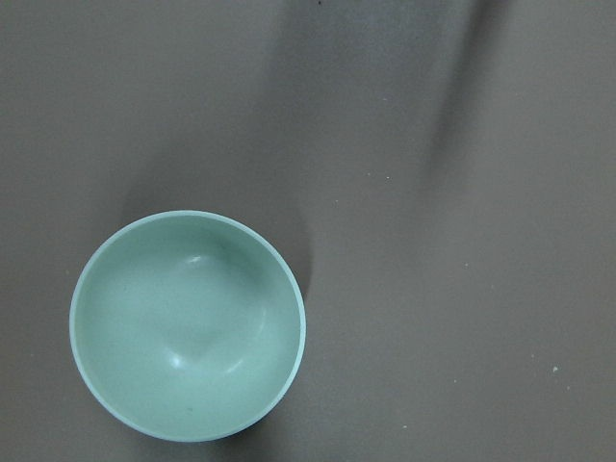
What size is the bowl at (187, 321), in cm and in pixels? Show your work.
Real size ≈ 13.3 cm
Edges: (69, 326), (304, 326)
Size in pixels = 304 − 69 = 235 px
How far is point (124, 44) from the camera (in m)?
0.30
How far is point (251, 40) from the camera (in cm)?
29.7
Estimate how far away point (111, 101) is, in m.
0.30
